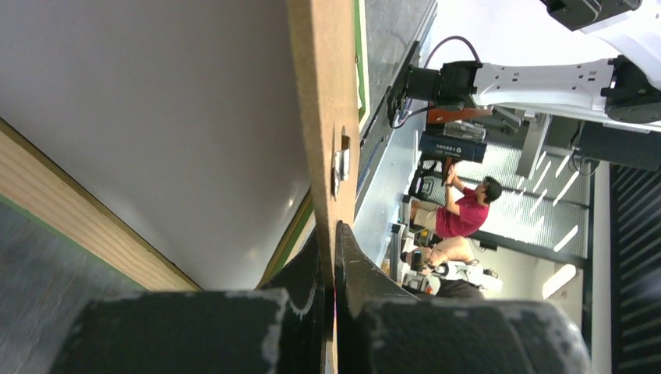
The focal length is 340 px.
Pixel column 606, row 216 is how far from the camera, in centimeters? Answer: 397.6 centimeters.
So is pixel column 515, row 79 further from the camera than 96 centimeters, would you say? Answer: No.
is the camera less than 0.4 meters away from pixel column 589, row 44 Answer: No.
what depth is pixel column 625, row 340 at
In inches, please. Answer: 124.5 inches.
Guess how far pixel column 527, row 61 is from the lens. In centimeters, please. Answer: 87.3 centimeters.
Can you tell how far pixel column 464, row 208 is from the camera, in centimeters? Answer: 379.2 centimeters.
